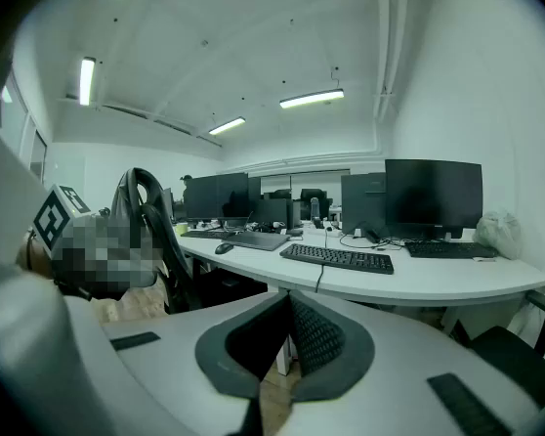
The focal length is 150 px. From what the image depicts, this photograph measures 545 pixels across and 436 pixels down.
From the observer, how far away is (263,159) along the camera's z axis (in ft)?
13.359

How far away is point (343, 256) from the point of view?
0.529m

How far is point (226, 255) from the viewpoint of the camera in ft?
2.232

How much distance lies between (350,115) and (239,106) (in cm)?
266.7

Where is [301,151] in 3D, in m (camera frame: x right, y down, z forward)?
(0.704, -1.691, 3.471)

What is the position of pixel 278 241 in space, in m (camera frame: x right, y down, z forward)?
(0.033, 0.130, 0.790)

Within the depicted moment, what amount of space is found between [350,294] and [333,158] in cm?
344.0

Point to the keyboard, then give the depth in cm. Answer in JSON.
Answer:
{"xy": [337, 257], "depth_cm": 52.6}

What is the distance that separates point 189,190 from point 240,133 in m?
3.834

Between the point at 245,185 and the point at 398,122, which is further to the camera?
the point at 398,122

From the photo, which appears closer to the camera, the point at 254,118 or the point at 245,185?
the point at 245,185

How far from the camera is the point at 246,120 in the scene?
12.146 feet

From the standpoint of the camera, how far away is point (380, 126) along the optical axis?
2.460 m

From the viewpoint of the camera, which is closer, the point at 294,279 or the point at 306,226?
the point at 294,279

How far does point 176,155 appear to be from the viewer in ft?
12.116

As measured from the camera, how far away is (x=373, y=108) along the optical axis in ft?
7.298

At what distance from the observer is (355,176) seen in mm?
980

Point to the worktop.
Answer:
[432,282]

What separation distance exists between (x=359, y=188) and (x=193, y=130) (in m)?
5.008
